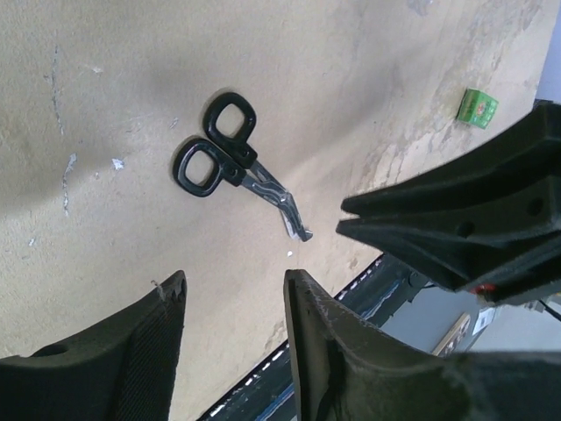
distance from camera to the scissors ... 22.7 cm
lateral correction for the small green box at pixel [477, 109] ... right
the small green box along-axis offset from fingertips ... 27.9 cm
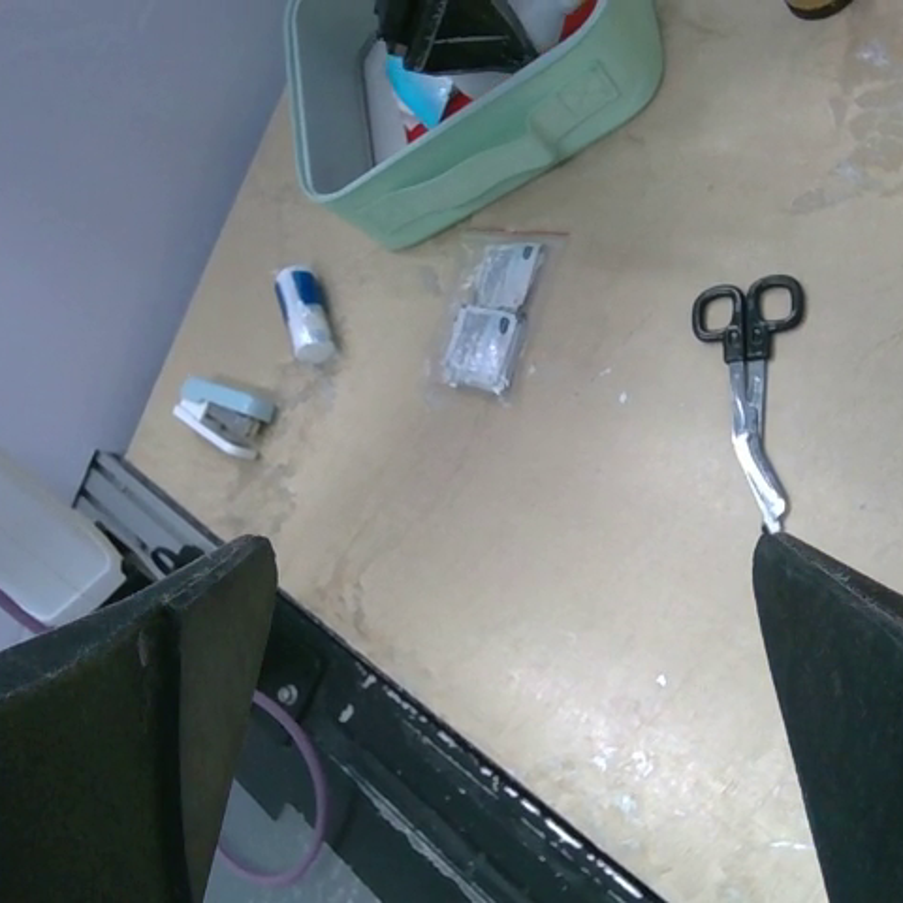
distance from camera to the scissors ... 45.1 cm
lateral correction for the scissors ... right
the small green box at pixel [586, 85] along-axis offset from fingertips ... 40.1 cm
